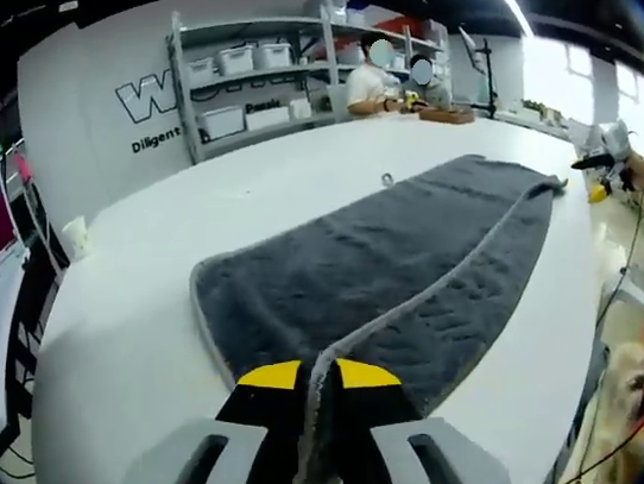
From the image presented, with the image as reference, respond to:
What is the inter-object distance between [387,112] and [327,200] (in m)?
1.384

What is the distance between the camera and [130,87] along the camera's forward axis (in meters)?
1.548

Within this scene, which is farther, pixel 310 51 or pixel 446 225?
pixel 310 51

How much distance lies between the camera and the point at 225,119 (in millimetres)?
2023

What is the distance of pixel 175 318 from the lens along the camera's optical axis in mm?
226

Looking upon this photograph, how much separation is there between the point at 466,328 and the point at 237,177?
2.007ft

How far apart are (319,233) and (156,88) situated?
2638mm

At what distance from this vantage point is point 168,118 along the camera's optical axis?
1950 millimetres

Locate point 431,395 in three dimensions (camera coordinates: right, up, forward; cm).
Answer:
(7.1, -9.6, 12.7)

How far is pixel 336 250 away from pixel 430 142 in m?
0.659

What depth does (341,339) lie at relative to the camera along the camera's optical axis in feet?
0.581

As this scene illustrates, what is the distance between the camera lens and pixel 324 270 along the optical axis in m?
0.251

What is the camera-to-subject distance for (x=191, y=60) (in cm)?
180.5

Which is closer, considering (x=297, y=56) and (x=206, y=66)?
(x=206, y=66)

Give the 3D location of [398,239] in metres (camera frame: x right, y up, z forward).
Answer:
(0.088, 0.003, 0.280)

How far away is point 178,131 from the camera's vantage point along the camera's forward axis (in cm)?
207.1

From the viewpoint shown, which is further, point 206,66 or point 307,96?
point 307,96

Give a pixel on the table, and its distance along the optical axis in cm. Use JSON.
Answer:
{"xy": [121, 324], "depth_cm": 22.0}
